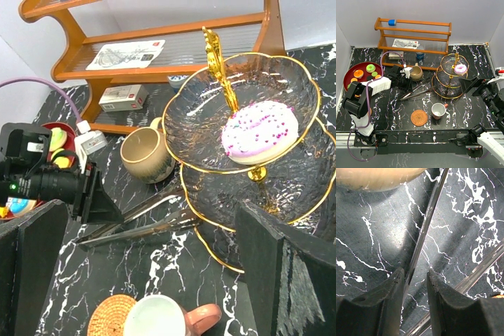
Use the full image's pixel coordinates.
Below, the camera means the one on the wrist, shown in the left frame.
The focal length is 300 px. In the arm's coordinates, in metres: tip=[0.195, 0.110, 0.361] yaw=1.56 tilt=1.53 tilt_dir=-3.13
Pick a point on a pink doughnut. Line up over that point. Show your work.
Pink doughnut: pixel (259, 129)
Where the gripper would land: (266, 327)
Offset right in the image ≈ 0.060 m (measured parallel to the ground, though from here the point appears left of the landing spot)
Offset up in the image ≈ 0.108 m
Image right, in the arm's axes = (cos(yaw), sin(yaw)) = (cos(1.56), sin(1.56)) = (0.011, 1.000)
Image up, in the arm's axes = (-sin(yaw), cos(yaw)) = (-1.000, 0.011)
Move = offset right × image right + offset up × image up = 0.060 × (0.011, 1.000) + 0.108 × (-1.000, 0.011) = (-0.107, 0.061) m
Target = tip + move = (0.195, 0.110) + (-0.107, 0.061) = (0.088, 0.171) m
Length of the move = √((-0.107)² + 0.061²) = 0.123 m
Lined up before moving (within 0.02 m)? 0.123 ≥ 0.02, so no
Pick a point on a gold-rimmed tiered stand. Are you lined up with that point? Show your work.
Gold-rimmed tiered stand: pixel (287, 189)
Where the gripper would land: (266, 327)
Offset right in the image ≈ 0.072 m
Offset up in the image ≈ 0.128 m
Image right, in the arm's axes = (cos(yaw), sin(yaw)) = (cos(1.56), sin(1.56)) = (0.011, 1.000)
Image up, in the arm's axes = (-sin(yaw), cos(yaw)) = (-1.000, 0.011)
Move = offset right × image right + offset up × image up = 0.072 × (0.011, 1.000) + 0.128 × (-1.000, 0.011) = (-0.127, 0.073) m
Target = tip + move = (0.195, 0.110) + (-0.127, 0.073) = (0.068, 0.183) m
Length of the move = √((-0.127)² + 0.073²) = 0.146 m
Lined up (within 0.02 m)? 0.146 ≥ 0.02, so no
